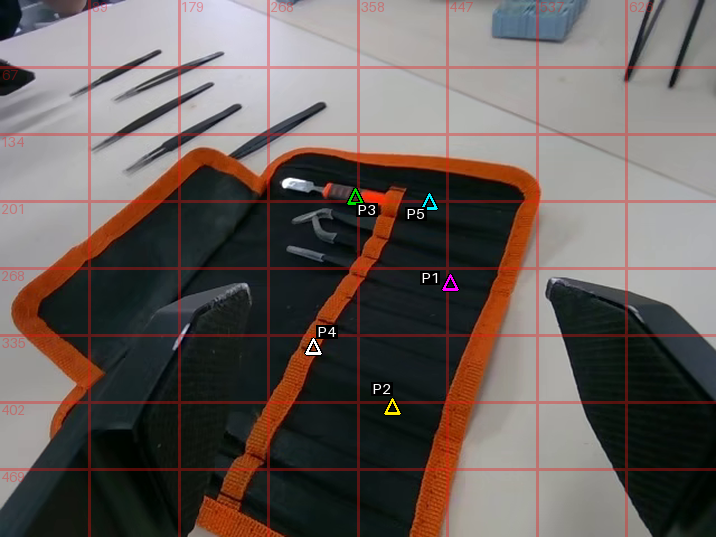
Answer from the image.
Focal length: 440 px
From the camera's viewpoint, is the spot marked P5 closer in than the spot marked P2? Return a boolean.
False

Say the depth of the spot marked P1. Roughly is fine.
Its depth is about 0.20 meters.

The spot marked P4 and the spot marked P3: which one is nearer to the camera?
Closer: the spot marked P4

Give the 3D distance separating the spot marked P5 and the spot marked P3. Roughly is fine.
About 0.04 meters, straight-line.

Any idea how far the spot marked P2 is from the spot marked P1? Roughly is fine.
0.07 meters

